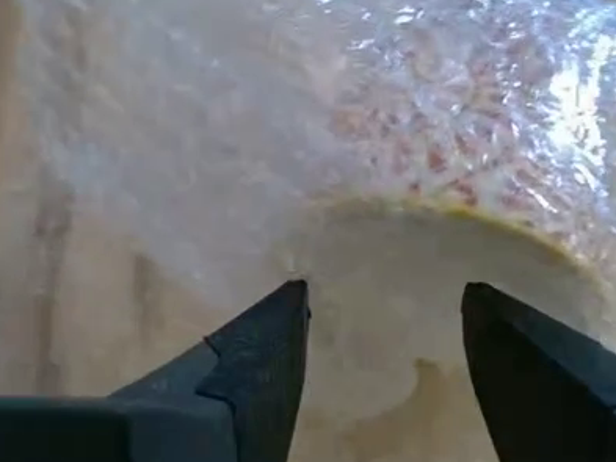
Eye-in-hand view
[request] How much distance separates the camera from the spot at 370,417, in centimetres?
[reply] about 16.3 cm
[request] Is it the case that the spot at 112,54 lies farther from the camera than the spot at 499,403?
[reply] yep
[request] What distance separates the spot at 370,417 from the spot at 256,439, in centimetres?
[reply] about 10.3 cm
